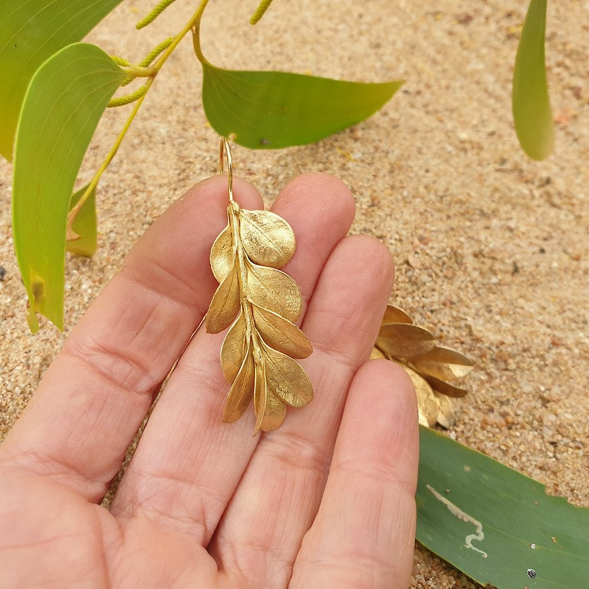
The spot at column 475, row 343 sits 0.245 m from the camera.
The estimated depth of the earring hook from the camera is 0.208 m.
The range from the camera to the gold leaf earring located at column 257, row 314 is 0.207 m.
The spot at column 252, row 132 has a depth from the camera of 0.239 m.
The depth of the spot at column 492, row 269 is 0.260 m.
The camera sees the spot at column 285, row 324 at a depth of 0.203 m.
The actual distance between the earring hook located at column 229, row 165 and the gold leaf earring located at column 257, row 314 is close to 0.034 m.
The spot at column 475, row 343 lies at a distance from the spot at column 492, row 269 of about 0.026 m.
